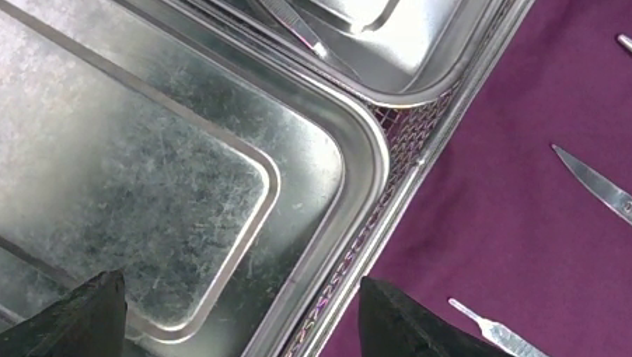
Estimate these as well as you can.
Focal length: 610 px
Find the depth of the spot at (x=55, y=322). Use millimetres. Approximately 101 millimetres.
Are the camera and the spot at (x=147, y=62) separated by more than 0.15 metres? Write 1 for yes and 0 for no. 1
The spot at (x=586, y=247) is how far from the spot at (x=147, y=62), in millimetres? Approximately 219 millimetres.
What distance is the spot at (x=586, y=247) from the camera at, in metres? Depth: 0.296 metres.
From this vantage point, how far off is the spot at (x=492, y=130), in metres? The depth is 0.291 metres.
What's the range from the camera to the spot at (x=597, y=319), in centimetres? The depth is 29.6 centimetres.
